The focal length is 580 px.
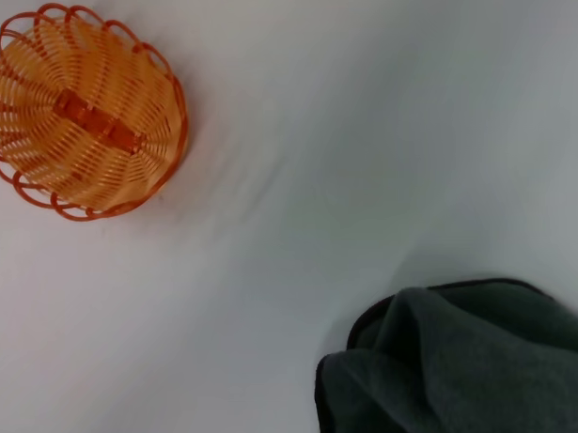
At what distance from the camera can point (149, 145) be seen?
0.367 metres

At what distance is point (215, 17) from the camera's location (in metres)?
0.361

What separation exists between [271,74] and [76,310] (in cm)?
19.4

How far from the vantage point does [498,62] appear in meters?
0.346

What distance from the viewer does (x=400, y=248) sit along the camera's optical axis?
35.3 centimetres

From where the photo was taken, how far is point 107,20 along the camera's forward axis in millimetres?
372

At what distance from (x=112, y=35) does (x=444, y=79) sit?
0.679 ft

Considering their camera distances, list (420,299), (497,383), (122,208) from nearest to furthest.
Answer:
1. (497,383)
2. (420,299)
3. (122,208)

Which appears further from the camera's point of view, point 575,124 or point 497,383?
point 575,124

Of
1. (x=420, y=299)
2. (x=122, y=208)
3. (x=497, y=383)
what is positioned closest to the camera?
(x=497, y=383)

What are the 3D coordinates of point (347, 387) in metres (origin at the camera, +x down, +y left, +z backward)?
(0.090, -0.031, -0.311)

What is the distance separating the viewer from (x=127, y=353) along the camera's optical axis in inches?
14.62

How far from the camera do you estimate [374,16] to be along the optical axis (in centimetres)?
35.1

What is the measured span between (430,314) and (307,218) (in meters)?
0.104

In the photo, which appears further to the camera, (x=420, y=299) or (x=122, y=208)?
(x=122, y=208)

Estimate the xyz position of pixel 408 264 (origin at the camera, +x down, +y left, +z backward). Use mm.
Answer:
(29, -71, -353)

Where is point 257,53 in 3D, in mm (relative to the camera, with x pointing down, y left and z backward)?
(-101, 19, -358)

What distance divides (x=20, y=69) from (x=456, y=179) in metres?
0.283

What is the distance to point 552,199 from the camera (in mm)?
345

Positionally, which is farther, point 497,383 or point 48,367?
point 48,367

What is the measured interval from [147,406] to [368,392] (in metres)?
0.157

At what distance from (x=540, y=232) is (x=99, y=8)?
11.97 inches

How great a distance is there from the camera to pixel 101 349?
1.223ft
